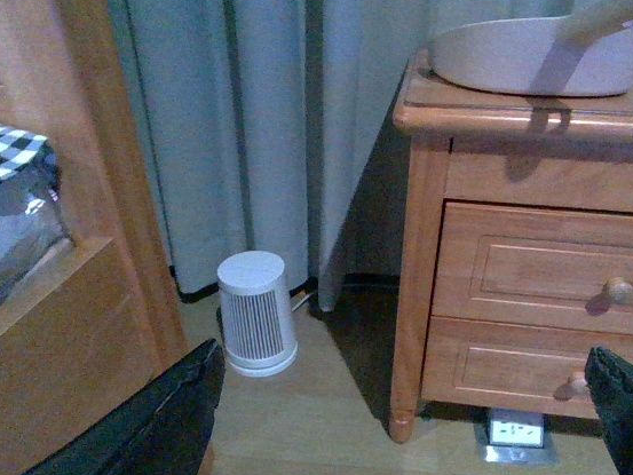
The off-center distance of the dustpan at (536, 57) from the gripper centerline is 144 millimeters right.
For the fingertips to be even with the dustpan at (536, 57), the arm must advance 360 millimeters.
